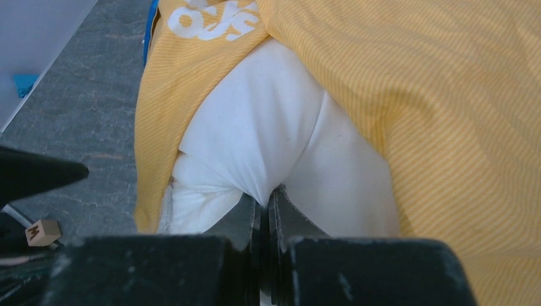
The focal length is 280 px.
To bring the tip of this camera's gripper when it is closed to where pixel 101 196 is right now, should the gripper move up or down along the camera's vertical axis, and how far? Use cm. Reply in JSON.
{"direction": "down", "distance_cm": 5.3}

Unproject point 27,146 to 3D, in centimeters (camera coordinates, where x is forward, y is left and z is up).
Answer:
(52.8, 46.7, 1.5)

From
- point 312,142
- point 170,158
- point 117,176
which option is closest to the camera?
point 312,142

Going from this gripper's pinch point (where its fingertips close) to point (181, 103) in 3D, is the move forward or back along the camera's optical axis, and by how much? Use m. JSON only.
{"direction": "forward", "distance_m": 0.025}

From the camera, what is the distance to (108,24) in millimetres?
576

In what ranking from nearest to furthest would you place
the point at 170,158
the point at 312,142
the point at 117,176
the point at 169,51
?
the point at 312,142
the point at 170,158
the point at 169,51
the point at 117,176

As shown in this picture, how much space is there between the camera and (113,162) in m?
0.470

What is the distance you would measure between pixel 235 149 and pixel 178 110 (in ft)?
0.210

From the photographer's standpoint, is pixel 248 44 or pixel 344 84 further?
pixel 248 44

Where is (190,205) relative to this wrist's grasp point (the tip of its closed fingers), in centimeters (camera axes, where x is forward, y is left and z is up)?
(0.9, 4.4, -1.3)

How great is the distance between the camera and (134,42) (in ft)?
1.786

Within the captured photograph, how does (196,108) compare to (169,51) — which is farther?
(169,51)

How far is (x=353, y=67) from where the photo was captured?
151mm

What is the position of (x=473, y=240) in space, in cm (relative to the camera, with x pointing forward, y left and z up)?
(12.9, -9.6, -4.1)

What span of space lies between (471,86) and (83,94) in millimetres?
615

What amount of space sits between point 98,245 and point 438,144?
6.03 inches

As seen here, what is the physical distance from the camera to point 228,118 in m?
0.145

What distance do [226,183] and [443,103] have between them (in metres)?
0.122

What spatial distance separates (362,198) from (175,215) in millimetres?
108

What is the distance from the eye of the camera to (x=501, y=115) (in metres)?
0.145

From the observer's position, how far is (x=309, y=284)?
0.100 feet

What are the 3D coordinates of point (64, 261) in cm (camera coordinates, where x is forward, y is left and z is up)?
(3.2, 2.4, -1.3)

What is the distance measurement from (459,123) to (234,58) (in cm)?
12.8

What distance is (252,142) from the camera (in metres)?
0.130

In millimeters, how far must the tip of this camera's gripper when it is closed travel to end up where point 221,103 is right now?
51

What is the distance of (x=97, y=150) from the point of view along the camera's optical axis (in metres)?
0.486
